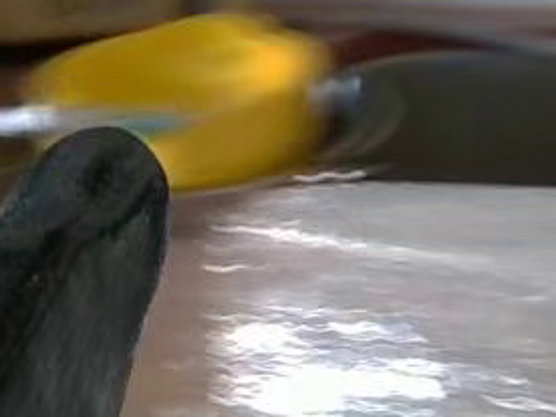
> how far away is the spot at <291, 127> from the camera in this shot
I'd say 33.5 centimetres.
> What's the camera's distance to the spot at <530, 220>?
Depth: 24.5 centimetres.
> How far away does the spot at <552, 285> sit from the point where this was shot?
I'd say 22.3 centimetres.
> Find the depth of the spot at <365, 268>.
22.3 centimetres.
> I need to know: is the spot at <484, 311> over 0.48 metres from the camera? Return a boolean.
false
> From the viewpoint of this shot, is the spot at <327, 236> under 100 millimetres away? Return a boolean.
false
